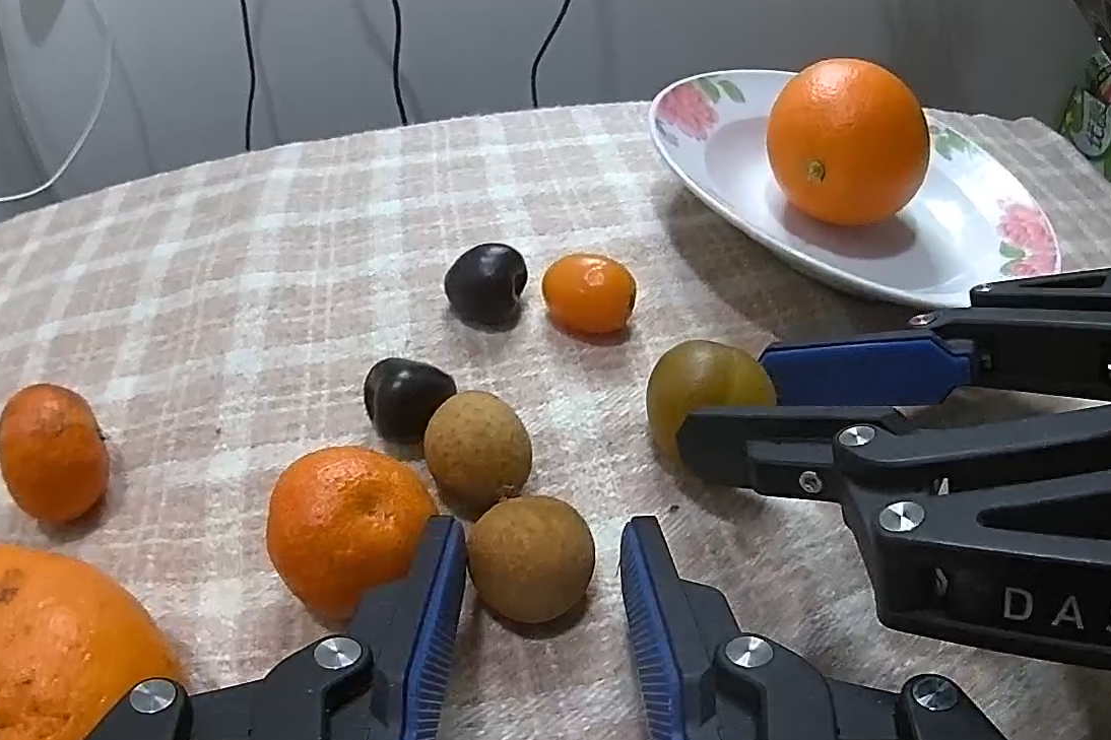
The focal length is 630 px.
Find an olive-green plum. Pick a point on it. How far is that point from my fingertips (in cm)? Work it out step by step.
Where the fingertips would meet: pixel (542, 537), depth ≈ 13.1 cm
Olive-green plum: pixel (704, 391), depth ≈ 14.3 cm
Forward = object depth − fingertip depth = 14.3 − 13.1 = 1.2 cm
Right of the fingertips ≈ 3.8 cm
Down from the fingertips ≈ -3.1 cm
Distance = √(forward² + right² + down²) = √(1.2² + 3.8² + (-3.1)²) = 5.0 cm
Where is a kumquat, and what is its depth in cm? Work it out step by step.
Location: (589, 292)
Edges: (542, 296), (636, 296)
Size in the image = 636 − 542 = 94 px
Actual size ≈ 2.8 cm
Depth = focal length × actual size / size in the image = 630 × 2.8 / 94 = 18.8 cm
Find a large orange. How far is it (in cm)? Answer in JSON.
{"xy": [848, 140], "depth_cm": 18.3}
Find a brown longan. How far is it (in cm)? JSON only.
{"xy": [531, 558], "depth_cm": 11.5}
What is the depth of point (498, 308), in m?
0.186
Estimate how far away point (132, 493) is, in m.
0.147
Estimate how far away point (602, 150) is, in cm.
27.1
